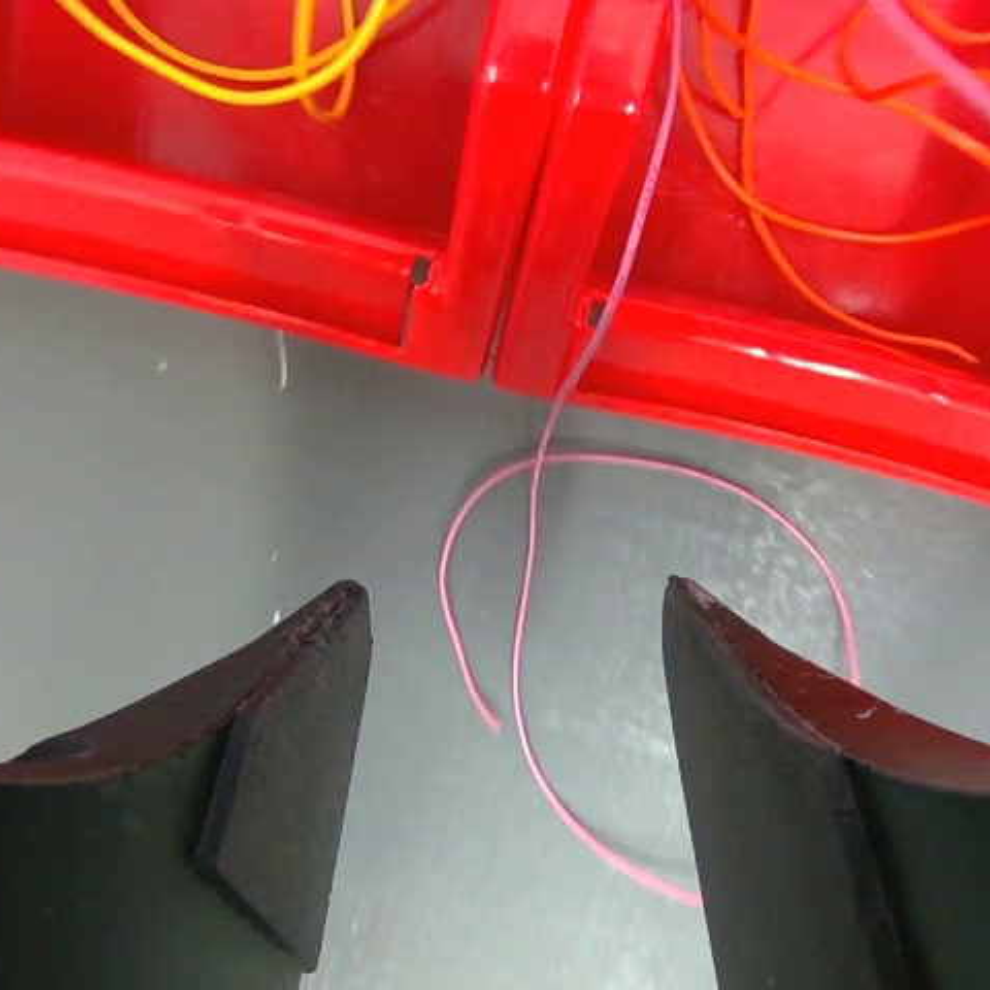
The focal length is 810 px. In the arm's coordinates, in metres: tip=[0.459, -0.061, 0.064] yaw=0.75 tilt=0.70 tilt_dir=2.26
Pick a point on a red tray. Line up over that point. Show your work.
Red tray: at (5, 143)
Where the gripper would land: (506, 546)
Gap right in the image ≈ -0.081 m
Gap up in the image ≈ 0.079 m
Image right, in the arm's axes = (cos(yaw), sin(yaw)) = (cos(0.75), sin(0.75)) = (0.732, 0.682)
Image up, in the arm's axes = (-sin(yaw), cos(yaw)) = (-0.682, 0.732)
Move = gap right × image right + gap up × image up = -0.081 × (0.732, 0.682) + 0.079 × (-0.682, 0.732) = (-0.113, 0.003) m
New position = tip + move = (0.459, -0.061) + (-0.113, 0.003) = (0.346, -0.058) m
Distance to move = √((-0.113)² + 0.003²) = 0.113 m
Already lined up (within 0.02 m)? 0.113 ≥ 0.02, so no
